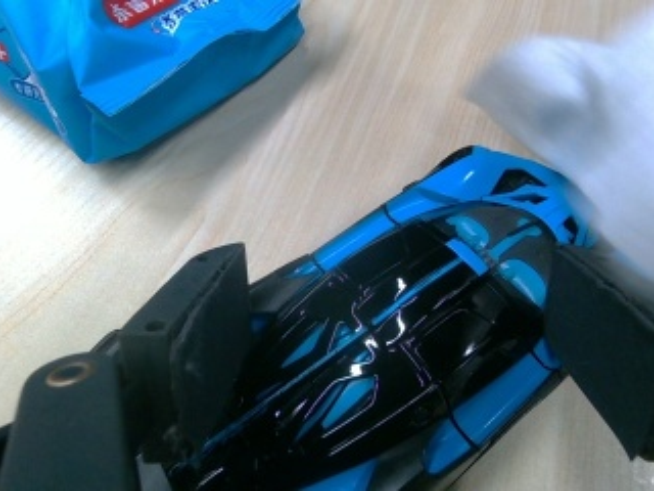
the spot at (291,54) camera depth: 0.21 m
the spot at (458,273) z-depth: 0.10 m
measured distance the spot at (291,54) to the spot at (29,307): 0.15 m
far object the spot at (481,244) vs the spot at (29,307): The spot at (29,307)
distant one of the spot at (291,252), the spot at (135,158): The spot at (135,158)
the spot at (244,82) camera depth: 0.19 m
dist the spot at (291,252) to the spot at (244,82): 0.09 m
